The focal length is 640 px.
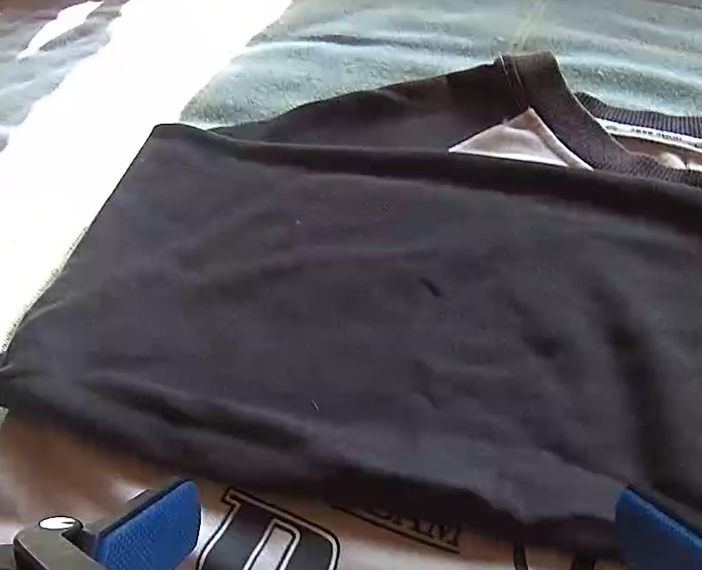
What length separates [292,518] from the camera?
0.601 ft

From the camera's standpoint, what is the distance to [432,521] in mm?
171

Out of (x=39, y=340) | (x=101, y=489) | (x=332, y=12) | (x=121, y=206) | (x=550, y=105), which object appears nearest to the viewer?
(x=101, y=489)

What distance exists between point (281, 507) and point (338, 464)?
0.024 m

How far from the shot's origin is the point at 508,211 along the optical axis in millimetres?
236

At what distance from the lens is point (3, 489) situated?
213mm

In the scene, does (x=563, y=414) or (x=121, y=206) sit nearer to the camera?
(x=563, y=414)

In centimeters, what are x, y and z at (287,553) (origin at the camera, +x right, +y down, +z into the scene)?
(-1.9, 7.7, 17.5)

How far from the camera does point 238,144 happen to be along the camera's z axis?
31.1 centimetres

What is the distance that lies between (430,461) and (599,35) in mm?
257

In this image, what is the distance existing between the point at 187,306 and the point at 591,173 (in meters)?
0.163

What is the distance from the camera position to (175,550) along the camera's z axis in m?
0.114

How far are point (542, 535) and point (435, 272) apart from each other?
0.101 m

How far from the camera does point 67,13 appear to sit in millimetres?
561

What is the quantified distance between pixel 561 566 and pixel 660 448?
45mm

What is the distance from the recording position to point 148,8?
1.638ft

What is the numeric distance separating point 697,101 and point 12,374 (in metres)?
0.316

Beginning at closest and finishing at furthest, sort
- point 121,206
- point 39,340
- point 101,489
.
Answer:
1. point 101,489
2. point 39,340
3. point 121,206

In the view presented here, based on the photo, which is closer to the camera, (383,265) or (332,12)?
(383,265)

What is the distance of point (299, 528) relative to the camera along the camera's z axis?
0.592 feet

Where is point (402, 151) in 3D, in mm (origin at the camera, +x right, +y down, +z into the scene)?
(21, -56, 269)

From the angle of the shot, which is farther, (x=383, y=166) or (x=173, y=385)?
(x=383, y=166)

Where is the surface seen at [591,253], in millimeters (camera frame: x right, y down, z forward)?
(83, -12, 213)
